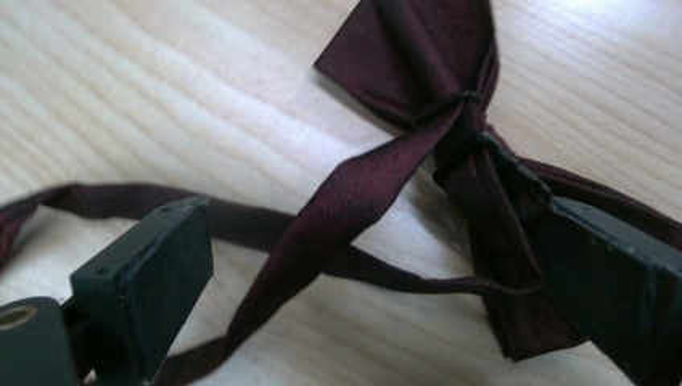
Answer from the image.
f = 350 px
Query: How far away from the viewer does the point at 377,78 sit?
(1) 4 in
(2) 1 in
(3) 3 in
(4) 2 in
Result: (1)
Query: How far does the camera sit from the point at 65,174?
(1) 8 in
(2) 14 in
(3) 25 in
(4) 5 in
Result: (4)
Query: Compute the depth of the point at 206,142 in camera coordinates.
(1) 1 in
(2) 5 in
(3) 3 in
(4) 8 in
Result: (2)
Query: Depth order question: does the point at 554,258 come after the point at 439,45 going away from the camera?
(1) Yes
(2) No
Result: (2)
Query: How far off is the point at 237,76 from whoever took this picture?
(1) 2 in
(2) 5 in
Result: (2)
Query: Need depth of the point at 369,319 from the camera.
(1) 1 in
(2) 8 in
(3) 4 in
(4) 2 in
Result: (3)
Query: Between the point at 439,45 and the point at 554,258, what's the distance?
(1) 1 in
(2) 3 in
Result: (2)
